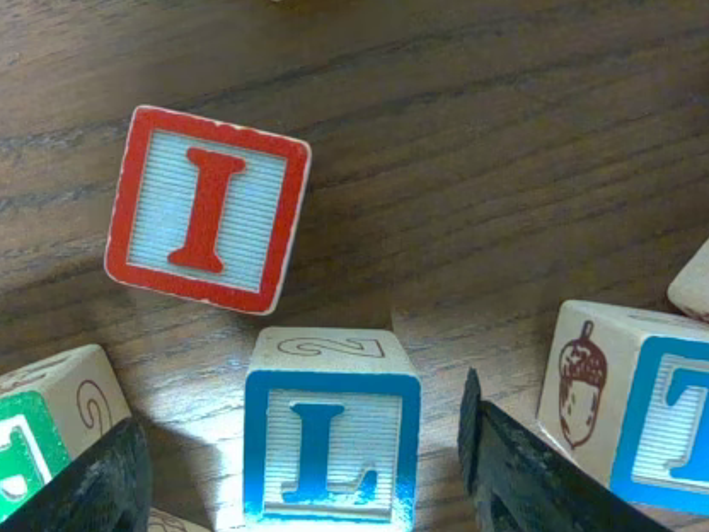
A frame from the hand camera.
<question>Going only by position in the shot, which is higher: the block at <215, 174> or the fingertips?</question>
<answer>the block at <215, 174></answer>
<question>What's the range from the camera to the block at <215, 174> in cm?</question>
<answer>9</answer>
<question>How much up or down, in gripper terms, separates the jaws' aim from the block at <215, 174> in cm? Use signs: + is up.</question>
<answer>+5</answer>
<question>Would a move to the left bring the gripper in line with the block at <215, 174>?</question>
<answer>yes</answer>
